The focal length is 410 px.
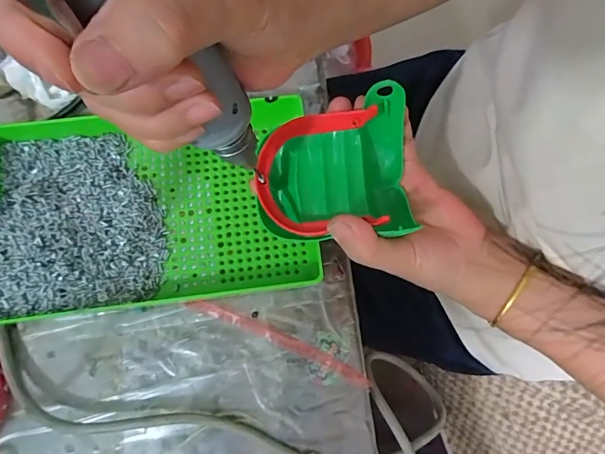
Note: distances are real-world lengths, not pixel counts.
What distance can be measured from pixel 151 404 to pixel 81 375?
57 millimetres

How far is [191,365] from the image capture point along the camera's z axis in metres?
0.312

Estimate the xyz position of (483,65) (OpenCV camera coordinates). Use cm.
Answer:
(14.4, -12.8, 31.5)

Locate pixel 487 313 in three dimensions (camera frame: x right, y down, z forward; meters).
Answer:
(0.128, 0.060, 0.273)

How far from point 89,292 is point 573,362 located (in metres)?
0.341

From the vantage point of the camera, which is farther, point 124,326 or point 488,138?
point 124,326

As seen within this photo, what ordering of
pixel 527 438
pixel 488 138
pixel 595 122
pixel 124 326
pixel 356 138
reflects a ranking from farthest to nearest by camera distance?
1. pixel 527 438
2. pixel 124 326
3. pixel 488 138
4. pixel 356 138
5. pixel 595 122

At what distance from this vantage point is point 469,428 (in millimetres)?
513

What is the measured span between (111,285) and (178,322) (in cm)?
5.4

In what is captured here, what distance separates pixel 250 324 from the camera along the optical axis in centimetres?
31.6

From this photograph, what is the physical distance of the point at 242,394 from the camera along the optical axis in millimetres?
305

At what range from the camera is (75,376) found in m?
0.316

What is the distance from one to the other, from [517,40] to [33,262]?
0.367 metres

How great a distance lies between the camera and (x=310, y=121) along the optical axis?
25.6cm

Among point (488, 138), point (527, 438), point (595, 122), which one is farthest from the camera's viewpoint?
point (527, 438)

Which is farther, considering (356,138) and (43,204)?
(43,204)

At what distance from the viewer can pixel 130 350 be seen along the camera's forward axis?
31.8 cm

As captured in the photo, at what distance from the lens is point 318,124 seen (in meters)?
0.255

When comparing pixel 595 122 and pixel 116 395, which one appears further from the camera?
pixel 116 395

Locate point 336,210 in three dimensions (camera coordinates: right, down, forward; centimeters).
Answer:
(2.2, -1.1, 25.8)

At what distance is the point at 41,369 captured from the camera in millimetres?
318

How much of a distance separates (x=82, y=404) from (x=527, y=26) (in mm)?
405

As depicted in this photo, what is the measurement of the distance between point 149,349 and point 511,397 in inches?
16.72
